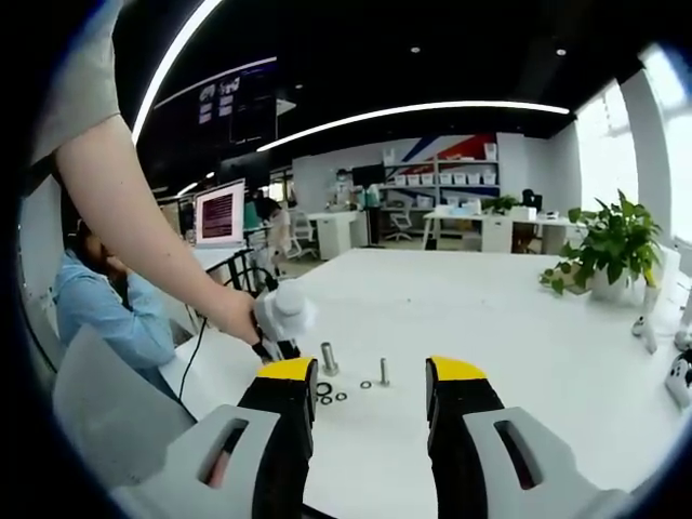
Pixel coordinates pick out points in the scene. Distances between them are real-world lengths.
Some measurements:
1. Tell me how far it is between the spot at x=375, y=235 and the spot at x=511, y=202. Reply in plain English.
It comes to 2670mm.
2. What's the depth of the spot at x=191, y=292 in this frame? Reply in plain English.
Looks like 212mm.
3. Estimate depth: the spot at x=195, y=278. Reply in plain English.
I'd estimate 217mm.
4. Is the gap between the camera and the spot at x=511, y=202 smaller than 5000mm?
yes
